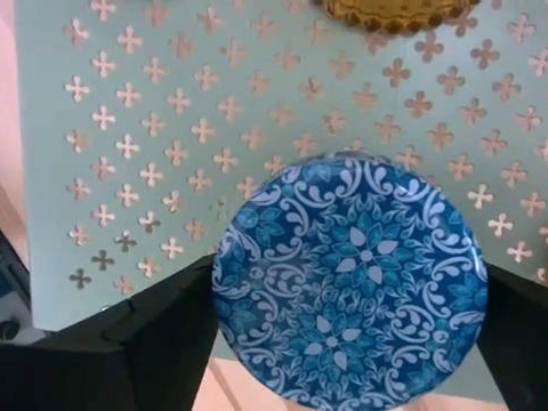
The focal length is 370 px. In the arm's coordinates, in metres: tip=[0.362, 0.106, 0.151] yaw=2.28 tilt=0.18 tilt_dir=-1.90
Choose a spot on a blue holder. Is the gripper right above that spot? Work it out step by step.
Blue holder: at (351, 277)
Spot straight below the gripper: (343, 270)
Error right in the picture ≈ 0.002 m
Error up in the picture ≈ 0.004 m
Picture right, in the arm's axes = (cos(yaw), sin(yaw)) = (cos(2.28), sin(2.28)) = (-0.651, 0.759)
Picture up, in the arm's axes = (-sin(yaw), cos(yaw)) = (-0.759, -0.651)
Move = error right * picture right + error up * picture up = 0.002 * (-0.651, 0.759) + 0.004 * (-0.759, -0.651) = (-0.004, -0.001) m
Target = tip + move = (0.362, 0.106) + (-0.004, -0.001) = (0.358, 0.105) m
Distance to move = sqrt((-0.004)^2 + (-0.001)^2) = 0.004 m
Lined up (within 0.02 m)? 0.004 < 0.02, so yes
